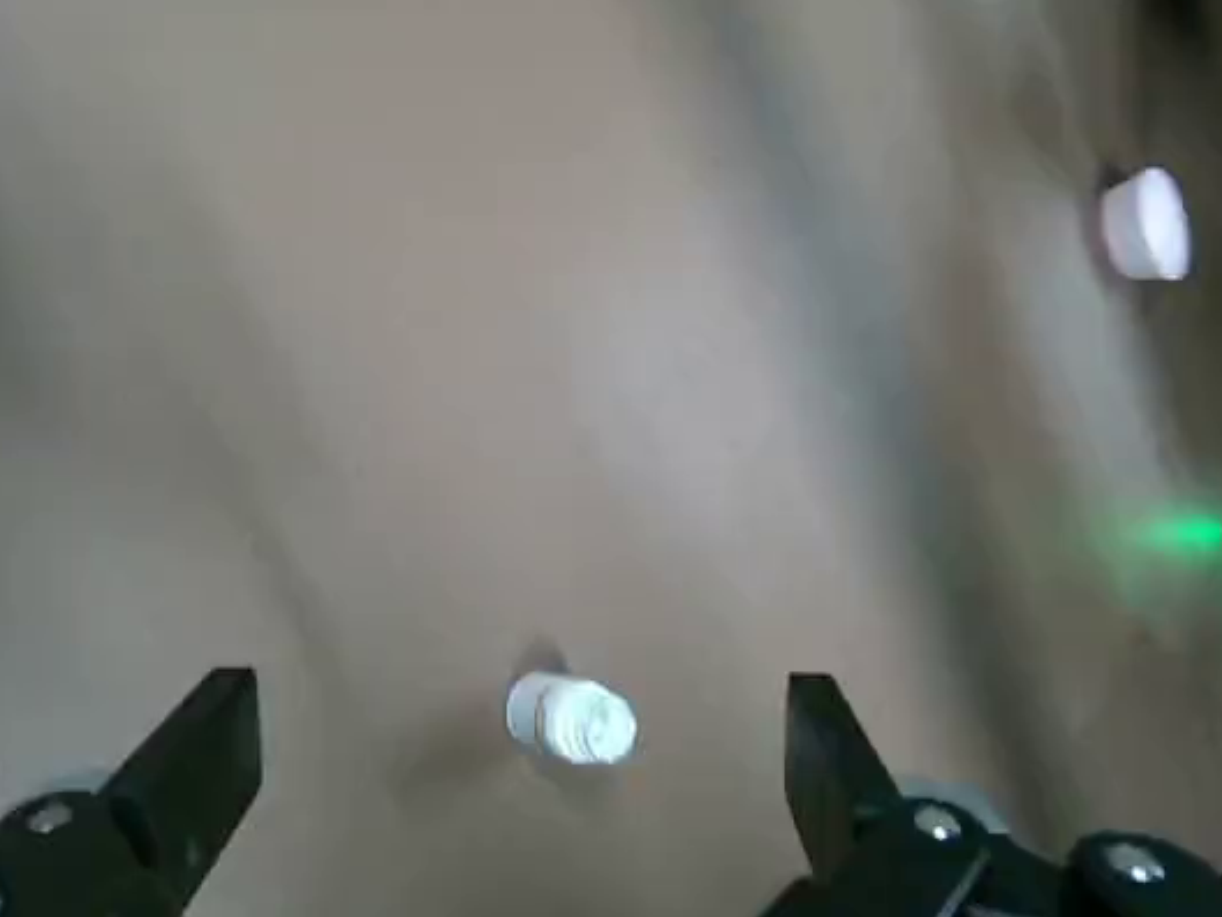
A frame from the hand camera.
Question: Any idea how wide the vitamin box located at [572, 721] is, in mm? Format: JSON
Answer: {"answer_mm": 34}

